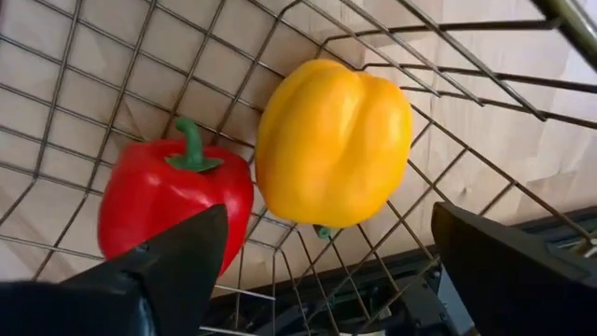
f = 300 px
In a horizontally mirrored copy of this shot, the yellow pepper at 333,143 sits on which side of the red pepper at 173,198, right or left?
Answer: left
If you widened the canvas to add room next to the red pepper at 173,198 on the side away from the yellow pepper at 333,143, which edge would you extend, left or right?
Answer: left
